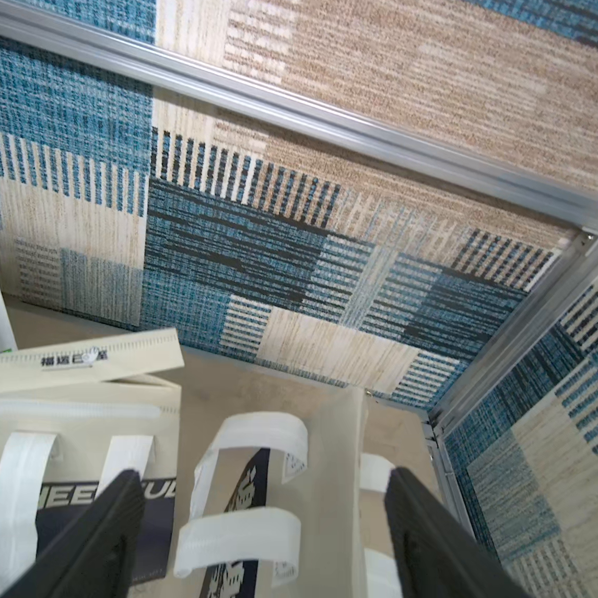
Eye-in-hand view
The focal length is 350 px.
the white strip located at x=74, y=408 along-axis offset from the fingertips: 100 millimetres
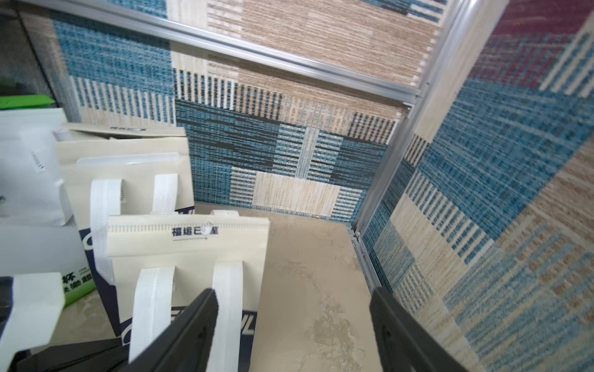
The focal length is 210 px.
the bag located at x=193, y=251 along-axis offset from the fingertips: 73 millimetres
